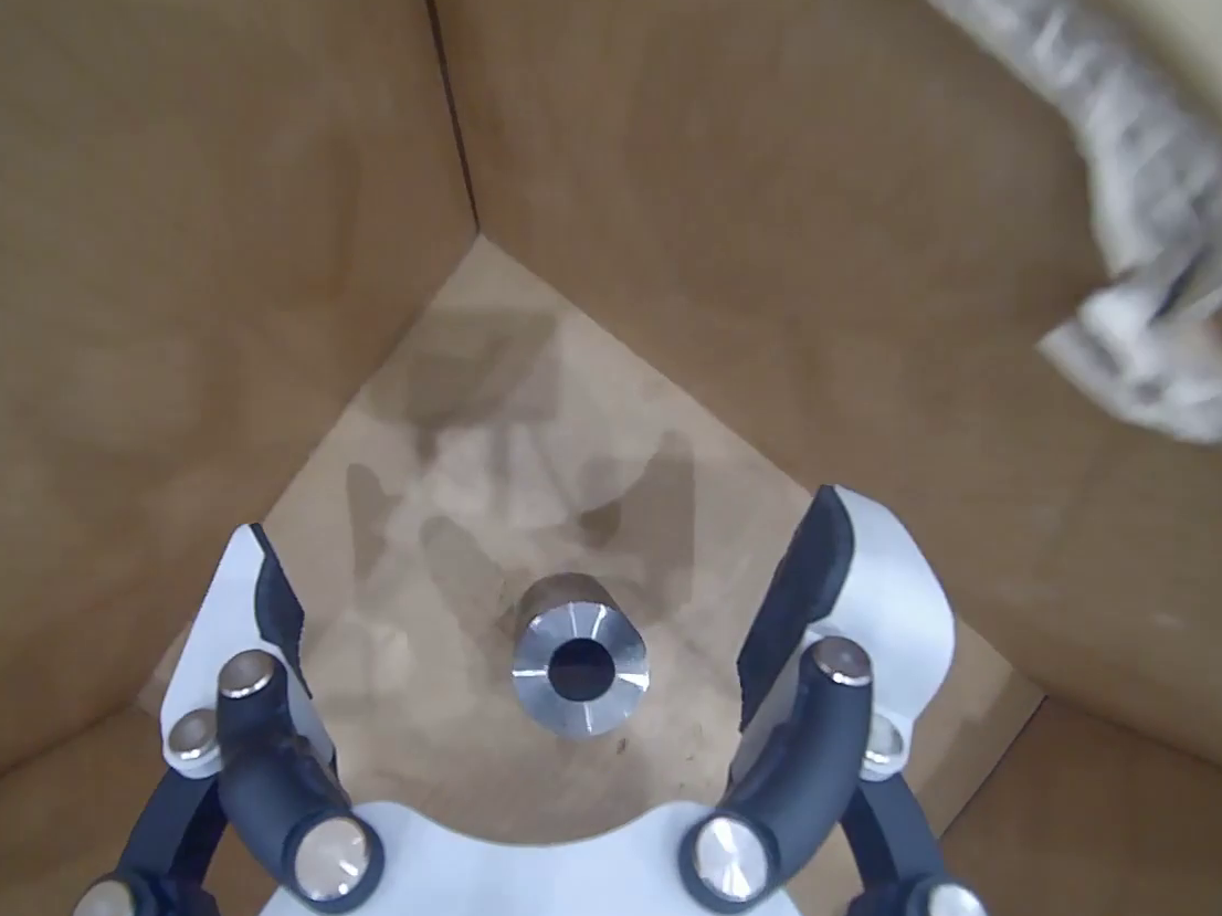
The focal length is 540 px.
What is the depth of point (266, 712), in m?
0.08
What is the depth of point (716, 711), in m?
0.20
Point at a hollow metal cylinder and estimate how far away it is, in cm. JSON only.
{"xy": [579, 659], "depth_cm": 15.0}
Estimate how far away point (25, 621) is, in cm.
11.4
